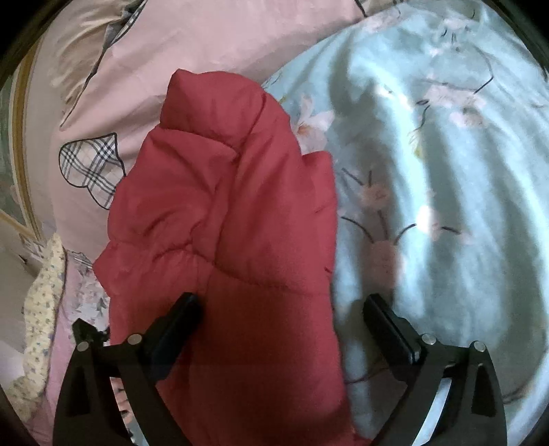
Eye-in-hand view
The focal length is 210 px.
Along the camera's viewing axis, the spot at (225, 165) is 12.8 cm out.
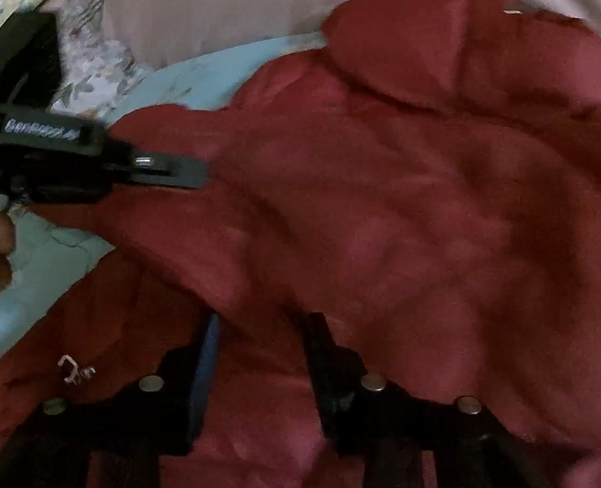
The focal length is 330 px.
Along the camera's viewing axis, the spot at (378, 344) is 14.7 cm out.
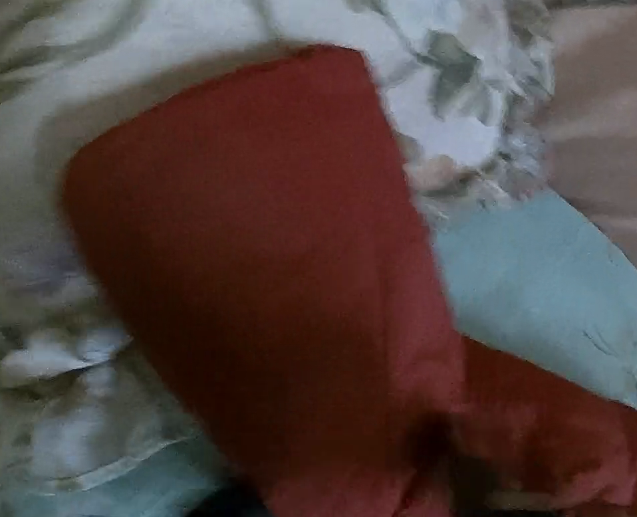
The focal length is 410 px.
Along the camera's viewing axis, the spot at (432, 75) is 19.2 cm out.
